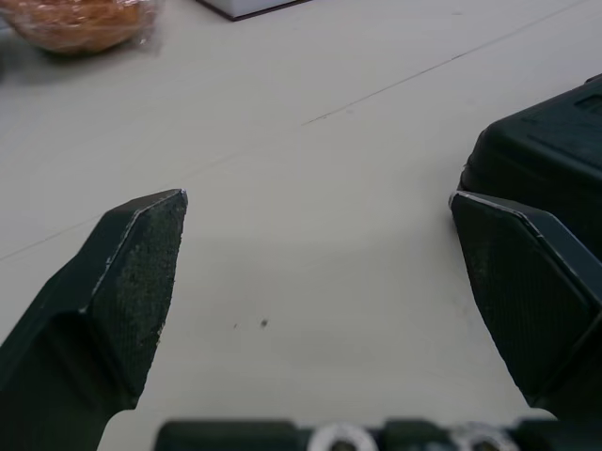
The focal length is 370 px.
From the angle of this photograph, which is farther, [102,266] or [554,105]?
[554,105]

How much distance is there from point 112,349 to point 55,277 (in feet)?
0.049

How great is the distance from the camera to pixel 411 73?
331 mm

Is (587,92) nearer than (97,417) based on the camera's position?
No

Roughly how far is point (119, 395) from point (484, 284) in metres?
0.077

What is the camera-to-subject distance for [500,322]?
0.249 ft

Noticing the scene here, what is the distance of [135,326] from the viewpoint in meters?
0.067

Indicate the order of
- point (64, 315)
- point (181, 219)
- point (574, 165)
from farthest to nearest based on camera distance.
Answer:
point (574, 165) → point (181, 219) → point (64, 315)

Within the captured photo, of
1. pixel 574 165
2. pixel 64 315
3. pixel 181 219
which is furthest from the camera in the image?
pixel 574 165

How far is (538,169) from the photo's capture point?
170 mm

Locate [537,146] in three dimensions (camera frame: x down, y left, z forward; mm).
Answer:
(-37, -112, 172)

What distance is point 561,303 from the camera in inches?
2.39

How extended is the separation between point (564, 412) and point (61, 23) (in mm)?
414

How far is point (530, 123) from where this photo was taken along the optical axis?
7.35 inches

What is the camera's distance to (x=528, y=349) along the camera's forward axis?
0.224ft

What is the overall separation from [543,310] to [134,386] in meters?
0.074

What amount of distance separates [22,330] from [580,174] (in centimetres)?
19.4

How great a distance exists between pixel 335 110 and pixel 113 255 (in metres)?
0.257

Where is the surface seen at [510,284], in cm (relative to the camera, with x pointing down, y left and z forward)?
(1.2, -4.1, 7.2)

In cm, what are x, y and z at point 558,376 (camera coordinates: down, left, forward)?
(2.6, -4.4, 6.2)

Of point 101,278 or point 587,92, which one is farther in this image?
point 587,92

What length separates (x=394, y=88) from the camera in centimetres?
32.2

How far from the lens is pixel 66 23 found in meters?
0.320
